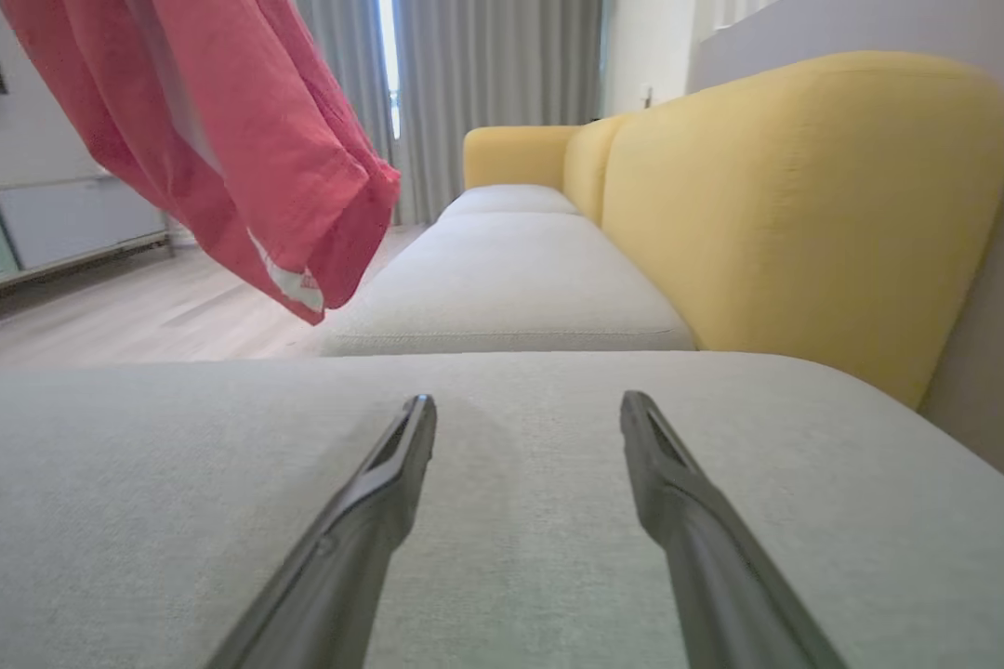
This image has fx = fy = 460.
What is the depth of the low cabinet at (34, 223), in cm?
182.4
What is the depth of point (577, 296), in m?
0.706
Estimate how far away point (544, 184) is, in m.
2.672
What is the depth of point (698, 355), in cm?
48.6
